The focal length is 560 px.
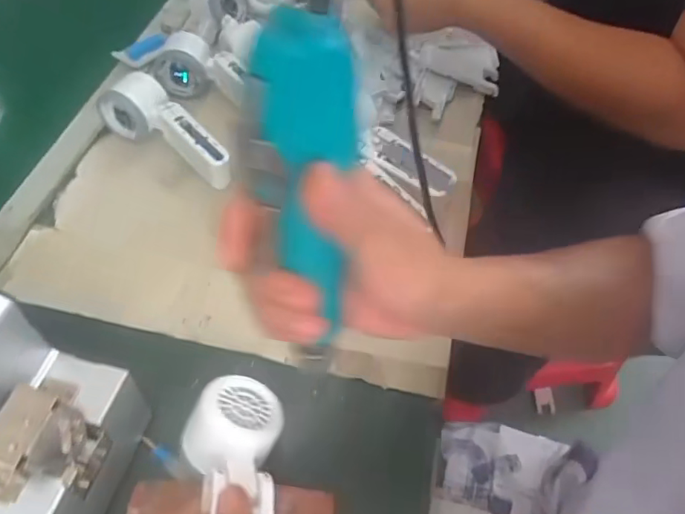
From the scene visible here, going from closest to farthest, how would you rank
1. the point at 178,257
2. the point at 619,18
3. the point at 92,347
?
the point at 92,347, the point at 178,257, the point at 619,18

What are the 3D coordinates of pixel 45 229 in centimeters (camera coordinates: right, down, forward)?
(-28.2, -2.6, 52.9)

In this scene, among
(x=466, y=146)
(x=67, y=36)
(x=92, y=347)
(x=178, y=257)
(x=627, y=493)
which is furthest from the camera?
(x=67, y=36)

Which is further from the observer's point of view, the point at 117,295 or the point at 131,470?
the point at 117,295

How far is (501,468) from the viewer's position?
0.572 metres

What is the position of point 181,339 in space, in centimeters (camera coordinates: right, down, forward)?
(-13.6, 7.0, 47.0)

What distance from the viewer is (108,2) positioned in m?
1.581

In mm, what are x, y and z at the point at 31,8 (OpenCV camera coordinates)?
(-863, -690, 1546)

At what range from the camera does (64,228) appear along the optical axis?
53.2cm

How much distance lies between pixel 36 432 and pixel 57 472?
0.027 metres

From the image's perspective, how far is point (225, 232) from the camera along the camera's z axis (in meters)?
0.243

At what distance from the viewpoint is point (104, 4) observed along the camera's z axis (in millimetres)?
1587

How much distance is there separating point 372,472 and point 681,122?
0.503m

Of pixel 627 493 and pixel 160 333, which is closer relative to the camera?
pixel 627 493

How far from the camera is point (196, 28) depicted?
0.723 metres

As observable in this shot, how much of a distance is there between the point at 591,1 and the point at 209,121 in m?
0.564

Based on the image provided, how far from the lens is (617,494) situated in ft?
1.260

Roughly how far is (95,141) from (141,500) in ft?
1.310

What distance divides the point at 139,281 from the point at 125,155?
0.177 m

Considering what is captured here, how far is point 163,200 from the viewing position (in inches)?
22.52

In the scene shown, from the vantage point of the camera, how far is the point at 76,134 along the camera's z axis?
60.8 centimetres

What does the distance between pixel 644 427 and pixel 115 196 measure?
50.4 cm

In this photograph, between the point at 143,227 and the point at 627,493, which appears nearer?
the point at 627,493
